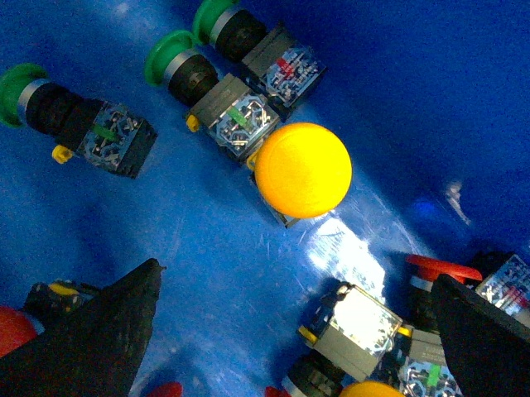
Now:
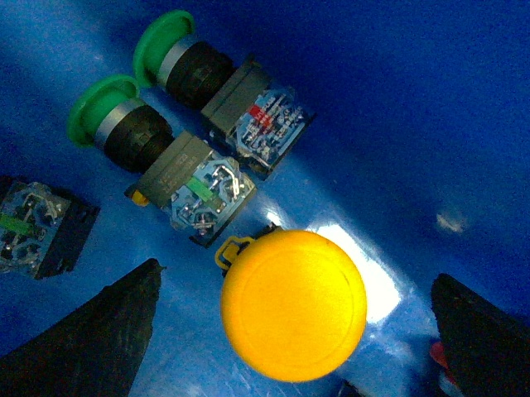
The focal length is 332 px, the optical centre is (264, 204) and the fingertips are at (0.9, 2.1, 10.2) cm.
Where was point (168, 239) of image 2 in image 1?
[209, 159]
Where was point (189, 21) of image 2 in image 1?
out of view
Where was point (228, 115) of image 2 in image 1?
[261, 64]
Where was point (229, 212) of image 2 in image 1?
[258, 135]
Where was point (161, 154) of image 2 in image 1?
[211, 89]
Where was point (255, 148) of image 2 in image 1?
[280, 89]
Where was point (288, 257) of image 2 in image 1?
[300, 135]
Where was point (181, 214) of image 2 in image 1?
[223, 134]
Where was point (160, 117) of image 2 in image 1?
[210, 65]
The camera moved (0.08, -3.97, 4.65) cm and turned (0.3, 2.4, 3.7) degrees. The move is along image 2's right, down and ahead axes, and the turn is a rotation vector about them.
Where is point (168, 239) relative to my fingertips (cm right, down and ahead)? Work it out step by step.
Same point in image 1: (209, 159)
Lens distortion: small
With the camera's turn undone = (209, 159) rotated by (-0.3, -2.4, -3.7) degrees = (192, 165)
Shift in y = 165 - 239 = -74 px
Pixels from centre = 165 - 204 = -39 px
Depth = (focal length * move down - pixels from centre * move ahead) / shift = (332 * (-3.97) - (-39) * 4.65) / (-74) = (-1318.04 - (-181.35)) / (-74) = -1136.69 / (-74) = 15.4 cm
Right of the camera = (x - centre x) * depth / focal length = (168 - 264) * 15.4 / 332 = -4.5 cm
Down from the camera = (y - centre y) * depth / focal length = (239 - 204) * 15.4 / 332 = 1.6 cm
Offset = (right, down, depth) - fingertips = (-4.5, 1.6, 15.4) - (0.9, 2.1, 10.2) = (-5.4, -0.5, 5.2) cm
Would the fingertips close on that exact spot? no
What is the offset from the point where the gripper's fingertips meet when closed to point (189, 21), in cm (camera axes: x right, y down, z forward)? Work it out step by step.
Same point in image 1: out of view, so can't triangulate
Estimated depth ~ 14.5 cm
Right of the camera = (x - centre x) * depth / focal length = (189 - 264) * 14.5 / 332 = -3.3 cm
Down from the camera = (y - centre y) * depth / focal length = (21 - 204) * 14.5 / 332 = -8.0 cm
Offset = (right, down, depth) - fingertips = (-3.3, -8.0, 14.5) - (0.9, 2.1, 10.2) = (-4.2, -10.1, 4.3) cm
Would the fingertips close on that exact spot? no
